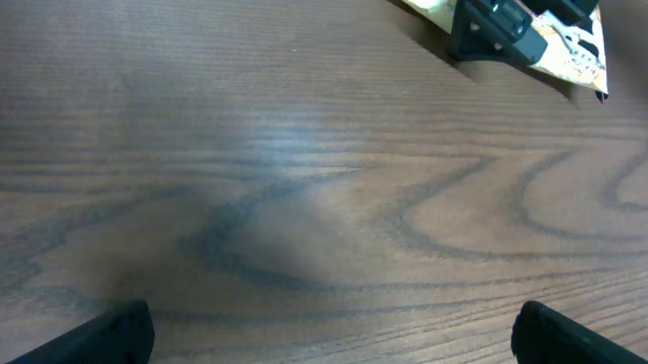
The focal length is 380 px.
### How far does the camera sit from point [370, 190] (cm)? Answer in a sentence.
The depth of point [370, 190] is 23.9 centimeters.

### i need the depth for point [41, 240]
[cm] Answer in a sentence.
The distance between the lens and point [41, 240] is 17.8 centimeters.

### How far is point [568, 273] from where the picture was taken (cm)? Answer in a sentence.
The depth of point [568, 273] is 25.6 centimeters.

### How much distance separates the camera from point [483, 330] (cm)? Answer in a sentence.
Seen from the camera, point [483, 330] lies at a depth of 22.1 centimeters.

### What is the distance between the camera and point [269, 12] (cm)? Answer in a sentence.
From the look of it, point [269, 12] is 27.5 centimeters from the camera.

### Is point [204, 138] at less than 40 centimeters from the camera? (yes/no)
Yes

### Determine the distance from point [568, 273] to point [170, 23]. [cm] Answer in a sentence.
The vector from point [568, 273] to point [170, 23] has a length of 31.7 centimeters.

